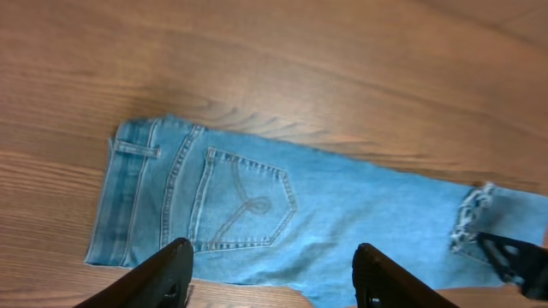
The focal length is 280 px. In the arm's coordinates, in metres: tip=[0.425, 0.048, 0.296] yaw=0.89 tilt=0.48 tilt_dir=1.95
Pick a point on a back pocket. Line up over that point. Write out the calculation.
Back pocket: at (244, 209)
Going straight down, the gripper lands at: (219, 168)
Offset right in the picture ≈ 0.037 m
Offset up in the picture ≈ -0.061 m
Picture right, in the arm's axes = (cos(yaw), sin(yaw)) = (cos(0.89), sin(0.89)) = (0.629, 0.777)
Picture up, in the arm's axes = (-sin(yaw), cos(yaw)) = (-0.777, 0.629)
Move = offset right · picture right + offset up · picture up = 0.037 · (0.629, 0.777) + (-0.061) · (-0.777, 0.629) = (0.071, -0.010) m
Target = tip + move = (0.425, 0.048) + (0.071, -0.010) = (0.496, 0.038) m
Length of the move = √(0.071² + (-0.010)²) = 0.072 m
Already lined up (within 0.02 m)? 0.072 ≥ 0.02, so no
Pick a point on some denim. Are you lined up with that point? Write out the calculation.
Denim: at (275, 204)
Going straight down, the gripper lands at: (219, 168)
Offset right in the picture ≈ 0.085 m
Offset up in the picture ≈ -0.056 m
Picture right, in the arm's axes = (cos(yaw), sin(yaw)) = (cos(0.89), sin(0.89)) = (0.629, 0.777)
Picture up, in the arm's axes = (-sin(yaw), cos(yaw)) = (-0.777, 0.629)
Move = offset right · picture right + offset up · picture up = 0.085 · (0.629, 0.777) + (-0.056) · (-0.777, 0.629) = (0.097, 0.031) m
Target = tip + move = (0.425, 0.048) + (0.097, 0.031) = (0.522, 0.079) m
Length of the move = √(0.097² + 0.031²) = 0.102 m
Lined up (within 0.02 m)? 0.102 ≥ 0.02, so no
